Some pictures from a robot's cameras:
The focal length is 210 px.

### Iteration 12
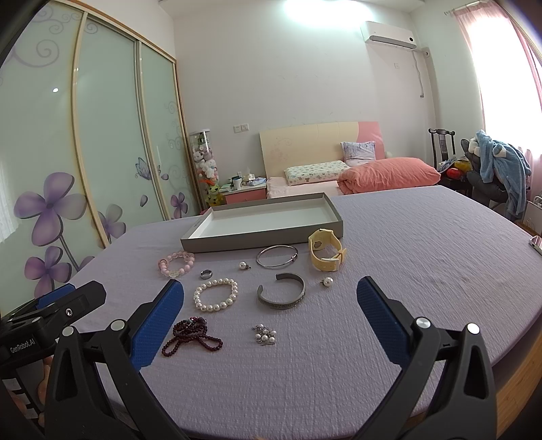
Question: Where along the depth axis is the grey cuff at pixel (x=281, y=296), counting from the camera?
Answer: 0.26 m

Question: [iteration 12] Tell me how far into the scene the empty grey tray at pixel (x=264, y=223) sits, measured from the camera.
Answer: 0.50 m


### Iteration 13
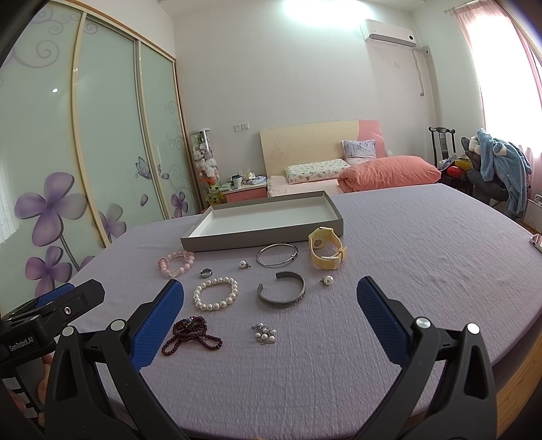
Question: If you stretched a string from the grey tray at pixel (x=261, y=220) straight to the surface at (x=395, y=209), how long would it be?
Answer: 0.33 m

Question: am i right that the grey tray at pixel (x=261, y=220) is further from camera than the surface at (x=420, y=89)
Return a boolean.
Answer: false

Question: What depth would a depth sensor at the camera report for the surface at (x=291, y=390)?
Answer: 0.14 m

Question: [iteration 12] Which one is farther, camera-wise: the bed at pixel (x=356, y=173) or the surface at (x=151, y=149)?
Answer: the surface at (x=151, y=149)


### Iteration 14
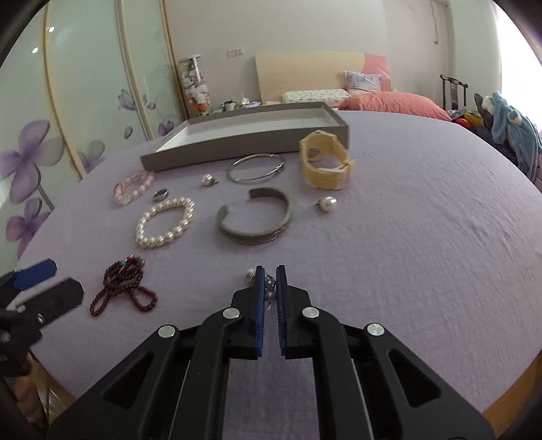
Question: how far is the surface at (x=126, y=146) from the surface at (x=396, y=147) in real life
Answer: 1.56 m


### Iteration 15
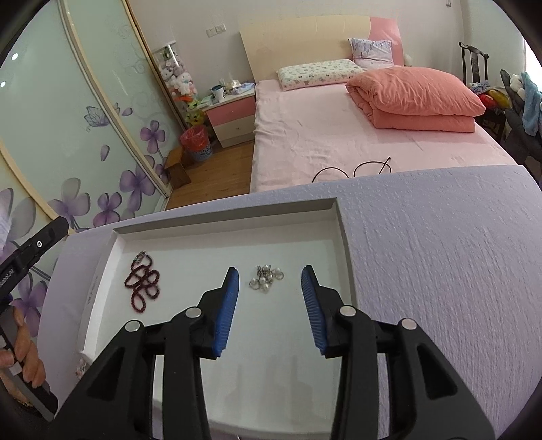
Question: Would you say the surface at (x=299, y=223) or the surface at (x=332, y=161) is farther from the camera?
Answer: the surface at (x=332, y=161)

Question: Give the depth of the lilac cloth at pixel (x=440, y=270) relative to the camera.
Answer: 0.15 m

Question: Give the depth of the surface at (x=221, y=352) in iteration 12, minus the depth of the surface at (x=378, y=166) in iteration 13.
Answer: -1.05 m

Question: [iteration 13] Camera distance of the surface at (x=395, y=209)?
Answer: 0.44 m

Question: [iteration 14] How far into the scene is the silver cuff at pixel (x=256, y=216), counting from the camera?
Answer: 0.18 m

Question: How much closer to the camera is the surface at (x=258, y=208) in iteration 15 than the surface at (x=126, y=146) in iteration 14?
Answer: 0.94 m

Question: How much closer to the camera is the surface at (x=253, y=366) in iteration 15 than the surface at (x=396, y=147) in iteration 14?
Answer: 0.12 m

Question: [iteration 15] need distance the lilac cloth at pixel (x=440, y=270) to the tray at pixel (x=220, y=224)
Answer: 0.24 m

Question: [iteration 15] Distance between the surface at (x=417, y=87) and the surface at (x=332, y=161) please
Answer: 0.58 m

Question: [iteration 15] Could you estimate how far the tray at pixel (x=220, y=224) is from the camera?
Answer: 0.23 m

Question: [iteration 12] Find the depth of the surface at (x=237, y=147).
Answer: 2.33 m

